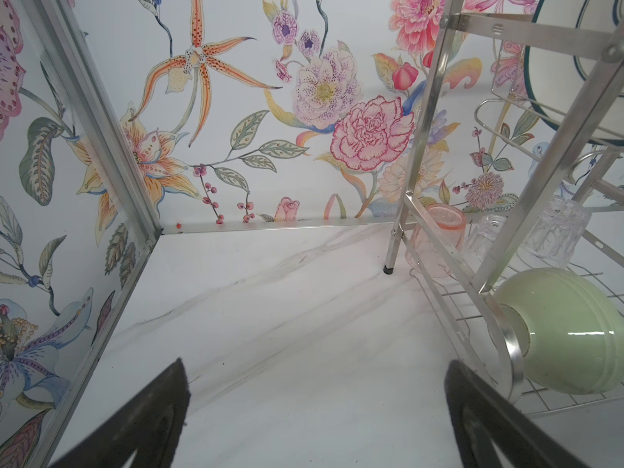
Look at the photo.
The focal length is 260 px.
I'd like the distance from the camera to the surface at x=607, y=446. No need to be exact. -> 28 centimetres
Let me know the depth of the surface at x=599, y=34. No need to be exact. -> 13 centimetres
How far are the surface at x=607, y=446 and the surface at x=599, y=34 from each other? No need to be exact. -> 38 centimetres
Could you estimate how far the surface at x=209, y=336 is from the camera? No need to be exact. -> 36 centimetres
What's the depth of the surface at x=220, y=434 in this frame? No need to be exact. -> 29 centimetres
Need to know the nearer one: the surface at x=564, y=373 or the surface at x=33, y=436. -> the surface at x=564, y=373
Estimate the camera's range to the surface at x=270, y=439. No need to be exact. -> 28 centimetres
